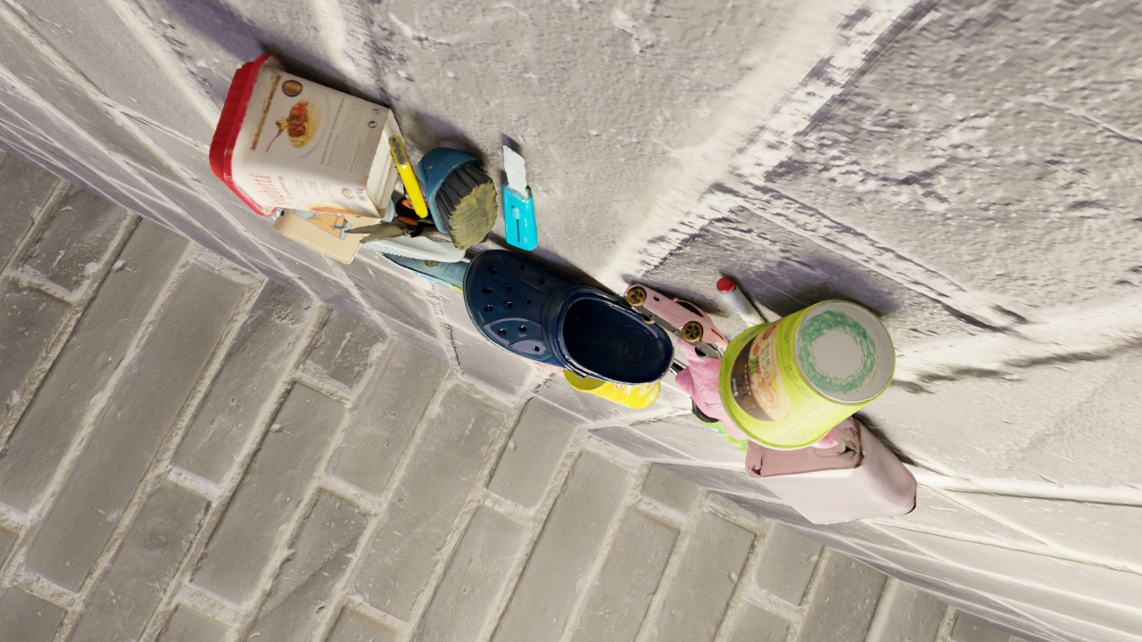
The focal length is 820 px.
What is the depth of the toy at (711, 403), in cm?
90.3
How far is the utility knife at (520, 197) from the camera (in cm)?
71.2
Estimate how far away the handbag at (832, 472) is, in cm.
100.5
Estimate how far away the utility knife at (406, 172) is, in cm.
70.9
